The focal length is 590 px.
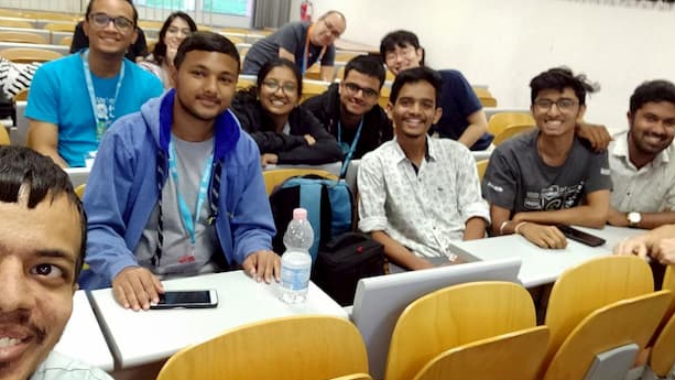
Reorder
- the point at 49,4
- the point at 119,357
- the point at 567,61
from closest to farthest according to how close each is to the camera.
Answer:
1. the point at 119,357
2. the point at 567,61
3. the point at 49,4

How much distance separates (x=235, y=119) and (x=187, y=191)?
0.27 metres

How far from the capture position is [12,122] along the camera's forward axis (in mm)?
2878

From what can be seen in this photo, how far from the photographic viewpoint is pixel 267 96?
282 centimetres

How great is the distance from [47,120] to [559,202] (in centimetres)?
223

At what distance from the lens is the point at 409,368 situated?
1472 mm

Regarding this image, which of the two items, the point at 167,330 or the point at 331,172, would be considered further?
the point at 331,172

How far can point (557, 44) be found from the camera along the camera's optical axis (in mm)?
5776

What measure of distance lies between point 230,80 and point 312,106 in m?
1.32

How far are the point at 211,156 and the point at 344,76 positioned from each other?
137cm

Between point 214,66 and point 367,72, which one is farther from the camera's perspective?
point 367,72

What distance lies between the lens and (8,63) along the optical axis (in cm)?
348

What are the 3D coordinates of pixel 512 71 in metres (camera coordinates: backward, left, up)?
(-6.32, -1.87, 1.27)

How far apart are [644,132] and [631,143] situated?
12 centimetres

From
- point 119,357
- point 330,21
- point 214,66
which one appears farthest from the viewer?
point 330,21

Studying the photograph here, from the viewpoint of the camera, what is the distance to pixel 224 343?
1.17 meters

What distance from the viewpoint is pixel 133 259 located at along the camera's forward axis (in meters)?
1.65

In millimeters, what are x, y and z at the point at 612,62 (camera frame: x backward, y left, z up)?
(-5243, -2440, 1133)

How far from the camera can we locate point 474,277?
1.62 metres

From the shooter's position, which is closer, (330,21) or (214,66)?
(214,66)

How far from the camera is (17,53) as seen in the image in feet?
14.4

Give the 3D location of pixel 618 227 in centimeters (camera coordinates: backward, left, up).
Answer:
(-264, -125, -17)

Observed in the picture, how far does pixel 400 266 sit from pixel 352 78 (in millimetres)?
1138
